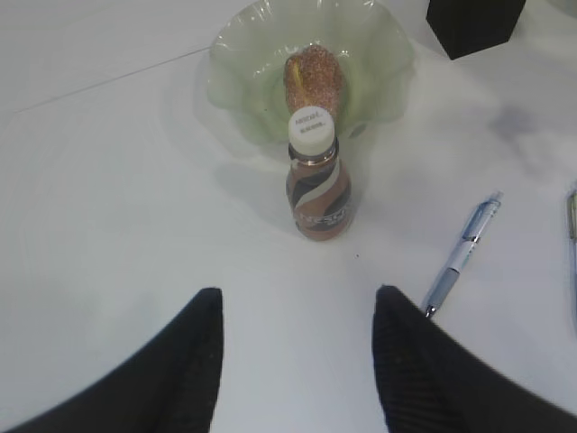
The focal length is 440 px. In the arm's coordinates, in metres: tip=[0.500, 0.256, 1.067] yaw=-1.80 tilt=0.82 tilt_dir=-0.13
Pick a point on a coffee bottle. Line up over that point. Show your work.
Coffee bottle: pixel (317, 179)
Going straight down, the gripper lands at: (327, 385)
Error right in the picture ≈ 0.000 m
Error up in the picture ≈ 0.139 m
Picture right, in the arm's axes = (cos(yaw), sin(yaw)) = (cos(-1.80), sin(-1.80)) = (-0.227, -0.974)
Picture up, in the arm's axes = (-sin(yaw), cos(yaw)) = (0.974, -0.227)
Move = error right × picture right + error up × picture up = 0.000 × (-0.227, -0.974) + 0.139 × (0.974, -0.227) = (0.135, -0.032) m
Goal = tip + move = (0.500, 0.256) + (0.135, -0.032) = (0.635, 0.224) m
Length of the move = √(0.135² + (-0.032)²) = 0.139 m
Lined up before moving (within 0.02 m)? 0.139 ≥ 0.02, so no
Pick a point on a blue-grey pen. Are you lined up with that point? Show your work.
Blue-grey pen: pixel (488, 209)
Going straight down, the gripper lands at: (327, 385)
Error right in the picture ≈ 0.157 m
Error up in the picture ≈ 0.156 m
Picture right, in the arm's axes = (cos(yaw), sin(yaw)) = (cos(-1.80), sin(-1.80)) = (-0.227, -0.974)
Picture up, in the arm's axes = (-sin(yaw), cos(yaw)) = (0.974, -0.227)
Move = error right × picture right + error up × picture up = 0.157 × (-0.227, -0.974) + 0.156 × (0.974, -0.227) = (0.116, -0.188) m
Goal = tip + move = (0.500, 0.256) + (0.116, -0.188) = (0.616, 0.068) m
Length of the move = √(0.116² + (-0.188)²) = 0.221 m
Lined up (within 0.02 m)? 0.221 ≥ 0.02, so no
